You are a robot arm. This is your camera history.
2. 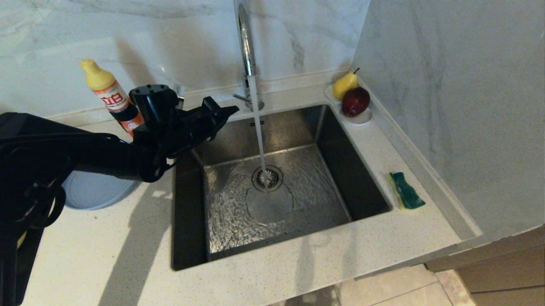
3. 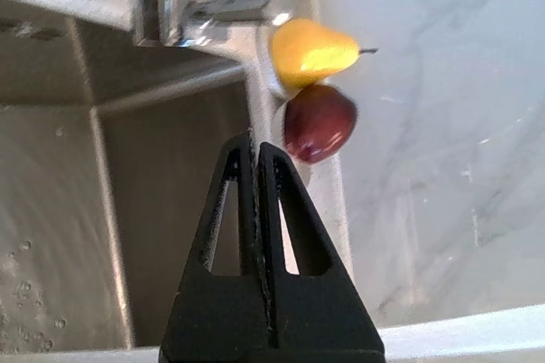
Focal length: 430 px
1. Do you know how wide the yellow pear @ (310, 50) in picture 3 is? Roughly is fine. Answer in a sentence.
To grasp the yellow pear @ (310, 50) in picture 3, the gripper must open about 9 centimetres.
